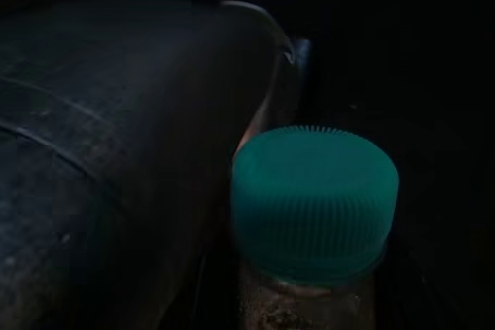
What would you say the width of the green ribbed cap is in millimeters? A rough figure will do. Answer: 27
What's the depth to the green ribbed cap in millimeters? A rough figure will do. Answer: 68
